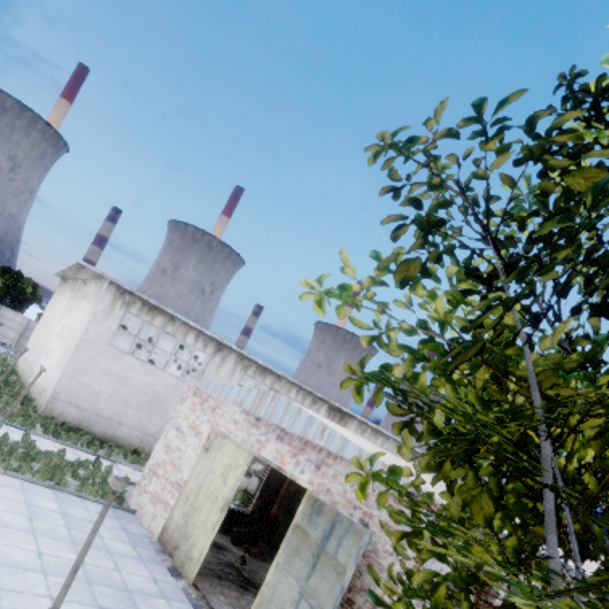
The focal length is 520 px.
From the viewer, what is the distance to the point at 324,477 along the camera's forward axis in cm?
1115

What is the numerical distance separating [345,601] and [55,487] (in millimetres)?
10977

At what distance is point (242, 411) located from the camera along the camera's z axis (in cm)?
1514

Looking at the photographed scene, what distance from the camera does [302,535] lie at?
413 inches

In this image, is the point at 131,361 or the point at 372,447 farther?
the point at 131,361

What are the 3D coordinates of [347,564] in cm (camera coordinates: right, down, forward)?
(79, 478, 885)

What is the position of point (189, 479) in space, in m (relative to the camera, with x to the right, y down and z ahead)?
(-3.63, 5.54, 15.44)

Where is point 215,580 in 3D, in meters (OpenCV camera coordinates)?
(-2.61, 8.10, 13.92)

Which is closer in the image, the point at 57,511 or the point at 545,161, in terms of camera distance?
the point at 545,161

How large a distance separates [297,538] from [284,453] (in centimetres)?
248

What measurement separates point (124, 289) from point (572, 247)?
89.6 feet

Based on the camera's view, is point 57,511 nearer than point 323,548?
No

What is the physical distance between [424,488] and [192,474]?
8912mm

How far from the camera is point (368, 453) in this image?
33.6 feet

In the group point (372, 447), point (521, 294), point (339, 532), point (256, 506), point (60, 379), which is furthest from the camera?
point (60, 379)

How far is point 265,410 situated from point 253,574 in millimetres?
6675

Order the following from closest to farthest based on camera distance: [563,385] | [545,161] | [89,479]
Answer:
1. [545,161]
2. [563,385]
3. [89,479]

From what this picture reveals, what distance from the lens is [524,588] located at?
6.80 feet

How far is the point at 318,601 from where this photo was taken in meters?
8.93

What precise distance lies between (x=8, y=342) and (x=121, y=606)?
1994 inches

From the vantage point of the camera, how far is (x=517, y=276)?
187 centimetres

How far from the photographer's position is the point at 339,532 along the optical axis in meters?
9.53

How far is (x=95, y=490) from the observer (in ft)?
54.5
